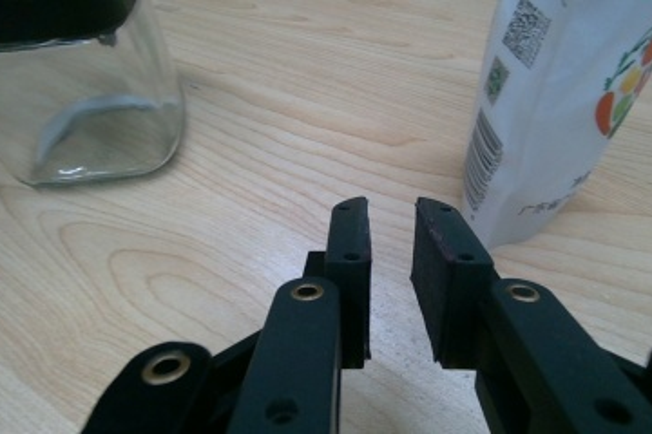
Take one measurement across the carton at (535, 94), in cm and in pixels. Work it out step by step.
Physical size ≈ 4.9 cm
Edge pixels: (482, 65), (610, 135)
Size in pixels = √((610 - 482)² + (135 - 65)²) = 146 px
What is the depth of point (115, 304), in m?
0.139
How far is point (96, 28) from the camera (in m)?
0.127
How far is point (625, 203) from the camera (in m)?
0.176
